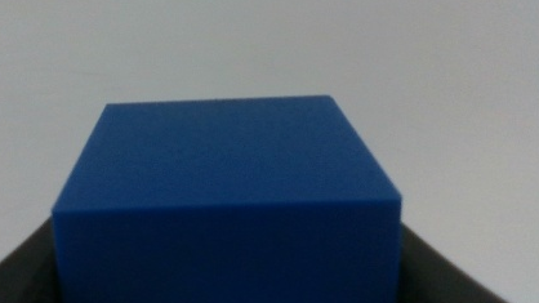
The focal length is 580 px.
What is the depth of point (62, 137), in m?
0.284
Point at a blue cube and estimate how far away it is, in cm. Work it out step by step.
Pixel: (225, 206)
Endpoints: (53, 209), (400, 209)
Size in the image = 400 - 53 = 347 px
Real size ≈ 5.6 cm
Depth = focal length × real size / size in the image = 580 × 5.6 / 347 = 9.4 cm
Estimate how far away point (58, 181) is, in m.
0.284
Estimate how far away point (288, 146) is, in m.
0.115
